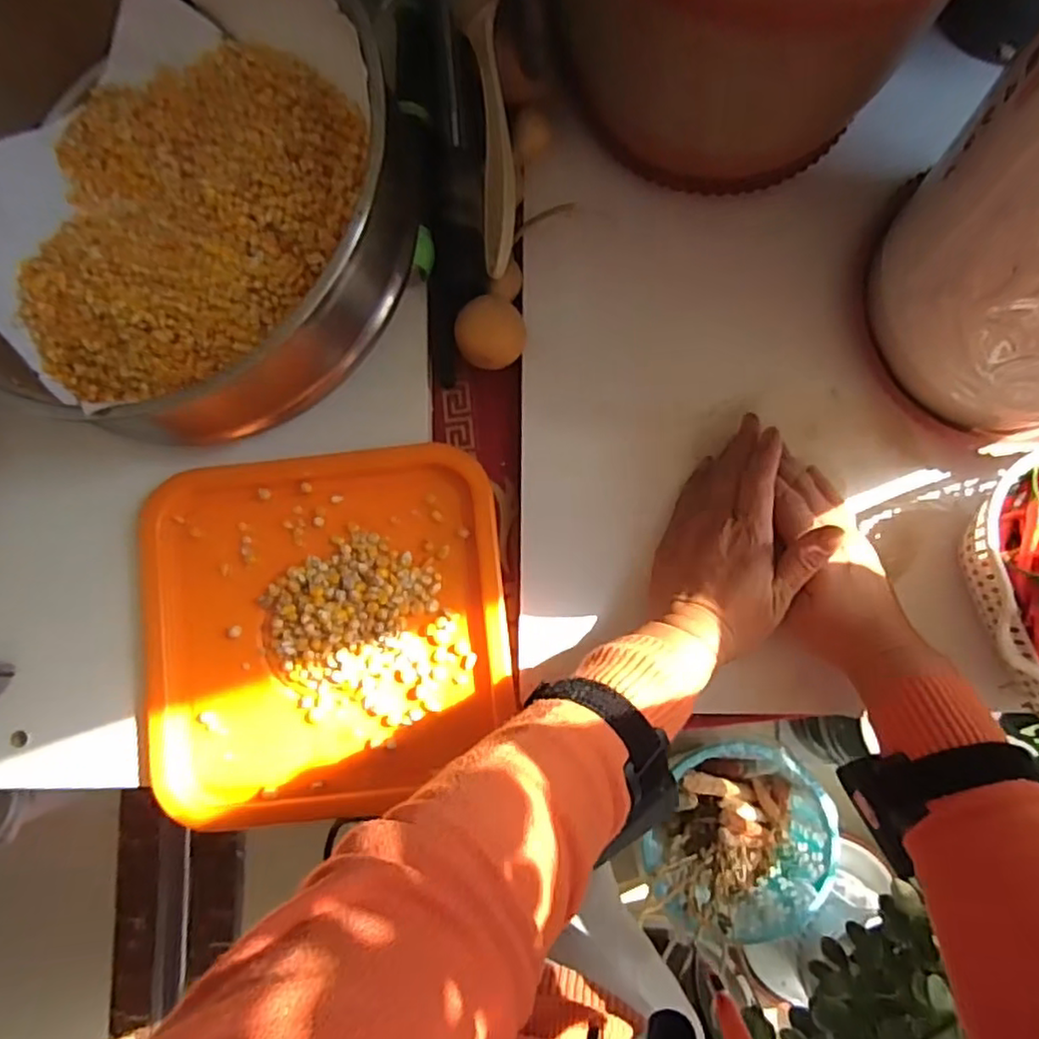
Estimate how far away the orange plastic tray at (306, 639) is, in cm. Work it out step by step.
Opposite edges: (328, 454), (328, 820)
Actual size ≈ 24.8 cm
Size in the image = 820 - 454 = 366 px
Focal length ≈ 670 px
Depth = focal length · actual size / size in the image = 670 · 24.8 / 366 = 45.4 cm
